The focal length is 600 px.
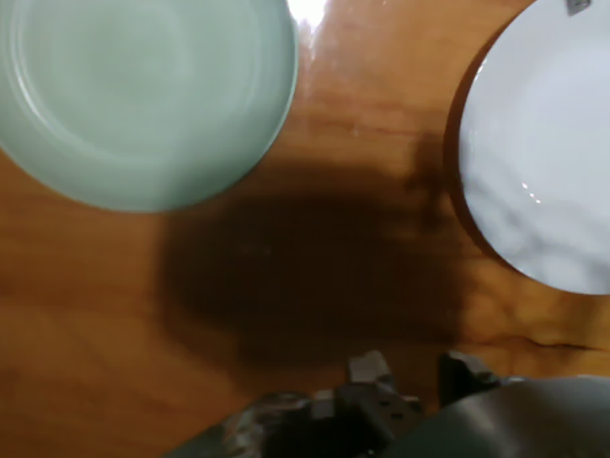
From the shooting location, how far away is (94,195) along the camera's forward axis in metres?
0.390

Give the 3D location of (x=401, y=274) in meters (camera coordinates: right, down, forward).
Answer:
(0.069, 0.032, 0.430)

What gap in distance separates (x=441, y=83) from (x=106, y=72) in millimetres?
219

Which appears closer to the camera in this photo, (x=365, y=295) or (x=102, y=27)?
(x=102, y=27)

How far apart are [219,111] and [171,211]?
77mm

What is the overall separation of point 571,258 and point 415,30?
184 mm

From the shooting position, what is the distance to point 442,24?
390 mm

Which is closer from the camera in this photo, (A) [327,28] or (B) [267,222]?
(A) [327,28]

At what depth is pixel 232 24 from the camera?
15.25 inches

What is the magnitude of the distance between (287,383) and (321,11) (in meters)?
0.263

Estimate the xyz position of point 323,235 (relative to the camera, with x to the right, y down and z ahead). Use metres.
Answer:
(0.013, 0.005, 0.423)

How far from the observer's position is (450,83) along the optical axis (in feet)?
1.308

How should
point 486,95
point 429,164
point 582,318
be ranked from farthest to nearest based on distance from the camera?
1. point 582,318
2. point 429,164
3. point 486,95

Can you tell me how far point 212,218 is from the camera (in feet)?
1.381

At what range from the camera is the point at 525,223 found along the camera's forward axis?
0.403 meters

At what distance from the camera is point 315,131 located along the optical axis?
0.407 metres

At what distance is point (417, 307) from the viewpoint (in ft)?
1.431

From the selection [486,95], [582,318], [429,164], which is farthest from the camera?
[582,318]

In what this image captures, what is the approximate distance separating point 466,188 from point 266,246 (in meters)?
0.142

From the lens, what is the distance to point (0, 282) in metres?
0.433

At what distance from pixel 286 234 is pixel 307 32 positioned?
13.5cm

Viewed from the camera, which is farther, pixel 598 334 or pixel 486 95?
pixel 598 334

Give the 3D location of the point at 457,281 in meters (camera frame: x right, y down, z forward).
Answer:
(0.109, 0.037, 0.431)
